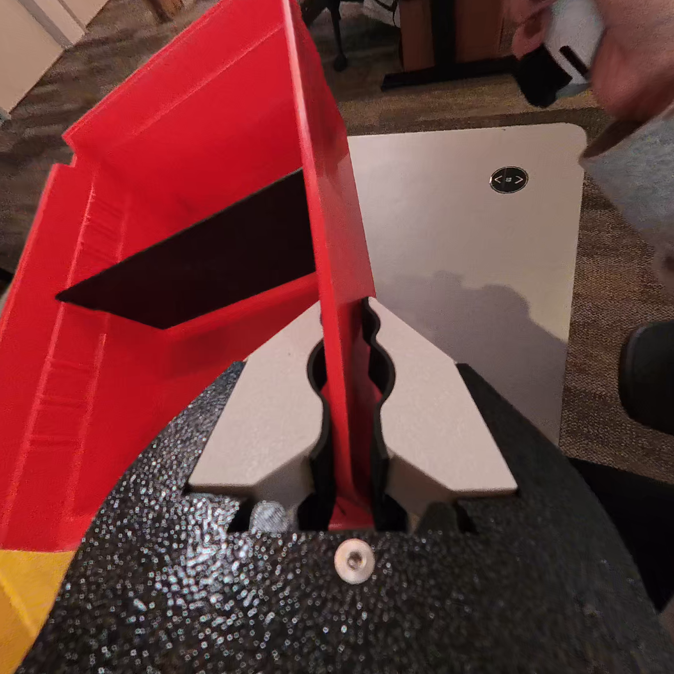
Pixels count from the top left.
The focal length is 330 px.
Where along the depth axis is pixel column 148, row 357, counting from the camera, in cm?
26.1cm

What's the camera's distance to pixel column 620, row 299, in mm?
836mm

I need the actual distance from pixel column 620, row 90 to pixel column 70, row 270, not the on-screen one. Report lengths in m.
0.324m

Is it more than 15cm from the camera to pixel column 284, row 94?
yes

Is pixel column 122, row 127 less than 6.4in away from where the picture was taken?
no

